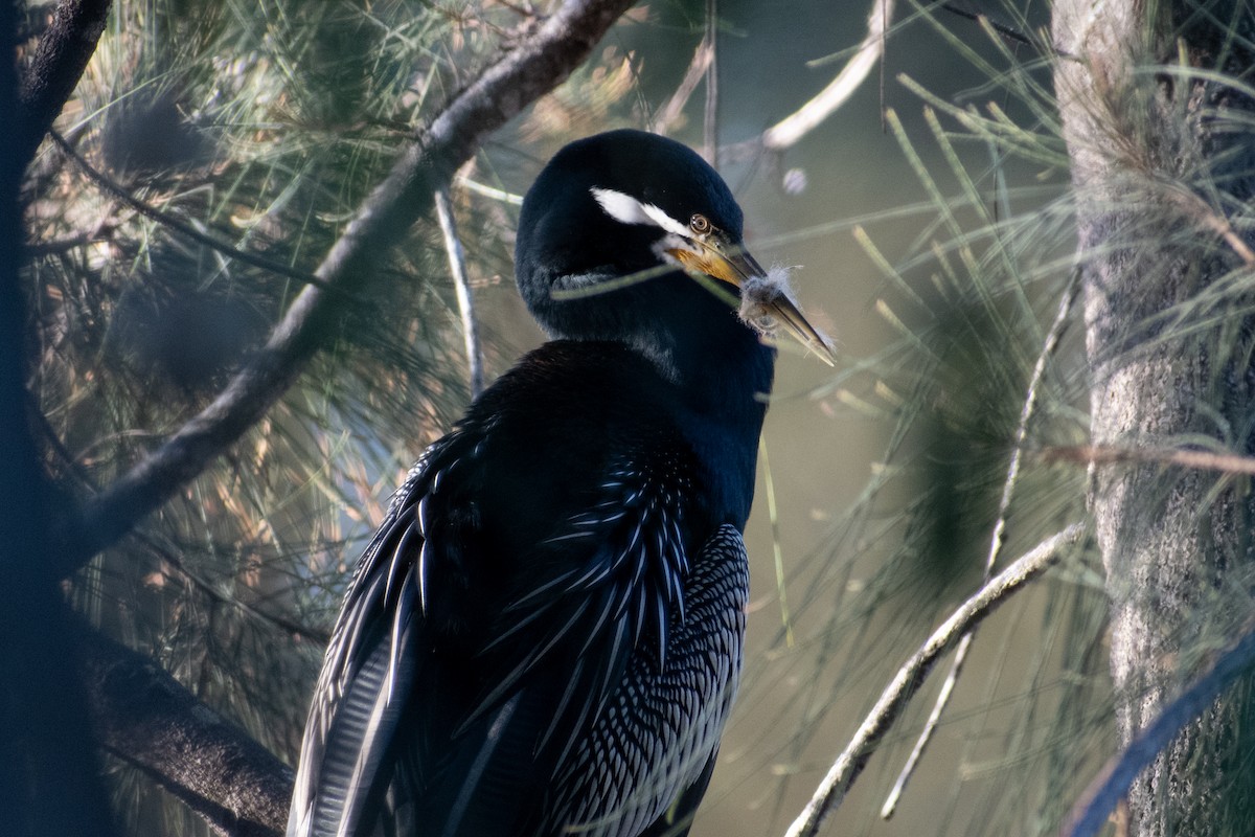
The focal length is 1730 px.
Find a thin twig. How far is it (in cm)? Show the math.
Position in the image: (993, 536)
Edges: (887, 818), (1075, 269)
Size in pixels = √((1075 - 887)² + (818 - 269)²) = 580 px
Actual size ≈ 22.0 cm
Depth = focal length · actual size / size in pixels = 1730 · 22.0 / 580 = 65.6 cm
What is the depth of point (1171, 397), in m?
0.718
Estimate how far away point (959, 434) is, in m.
0.616
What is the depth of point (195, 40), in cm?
92.1
